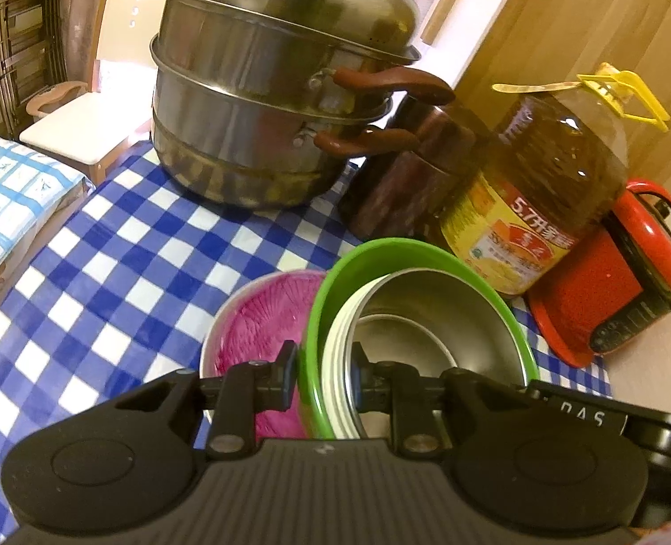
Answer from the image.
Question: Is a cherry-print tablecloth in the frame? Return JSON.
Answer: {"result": false}

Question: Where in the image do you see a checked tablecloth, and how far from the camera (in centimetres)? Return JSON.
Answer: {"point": [112, 254], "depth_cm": 26.4}

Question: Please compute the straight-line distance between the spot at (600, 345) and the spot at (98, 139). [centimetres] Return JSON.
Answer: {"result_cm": 130.1}

